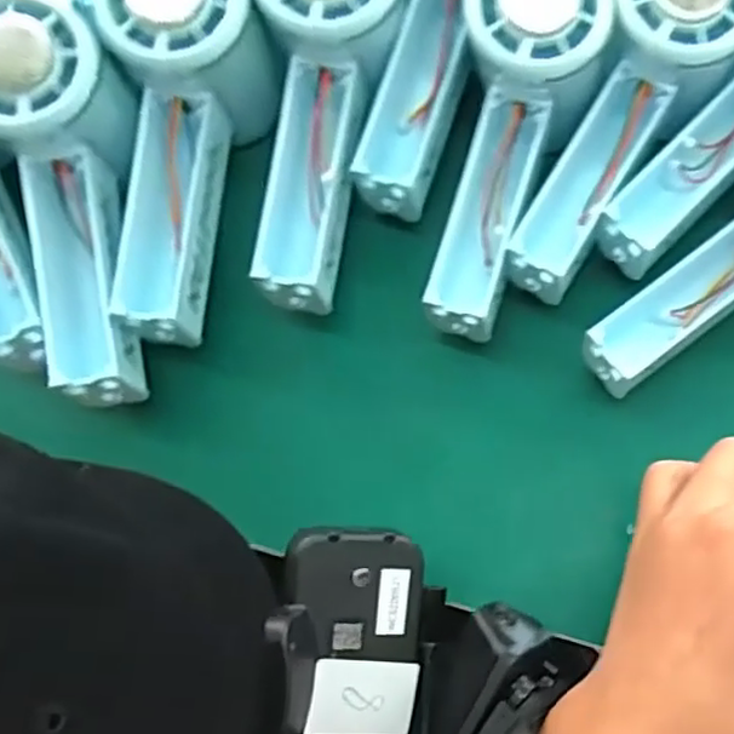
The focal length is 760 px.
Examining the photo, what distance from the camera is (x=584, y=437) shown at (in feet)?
1.10

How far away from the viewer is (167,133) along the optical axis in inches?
14.94

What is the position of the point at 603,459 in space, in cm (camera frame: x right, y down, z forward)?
(10.7, 4.1, 33.1)

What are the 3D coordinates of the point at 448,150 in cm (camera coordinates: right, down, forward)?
(4.2, -9.1, 37.2)

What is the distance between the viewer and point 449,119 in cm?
36.7

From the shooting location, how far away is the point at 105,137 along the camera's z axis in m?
0.38

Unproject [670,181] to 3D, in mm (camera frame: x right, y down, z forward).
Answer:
(135, -80, 339)

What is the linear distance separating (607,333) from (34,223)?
23.3cm

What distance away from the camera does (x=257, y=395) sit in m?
0.36

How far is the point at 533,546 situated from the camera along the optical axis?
12.74 inches

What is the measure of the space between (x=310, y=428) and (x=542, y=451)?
0.10m

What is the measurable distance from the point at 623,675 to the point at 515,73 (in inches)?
9.36

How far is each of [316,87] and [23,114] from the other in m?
0.11

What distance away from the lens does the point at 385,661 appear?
280mm

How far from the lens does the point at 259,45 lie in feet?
1.26

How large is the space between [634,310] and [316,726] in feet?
0.68

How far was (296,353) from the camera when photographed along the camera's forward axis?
1.192 feet
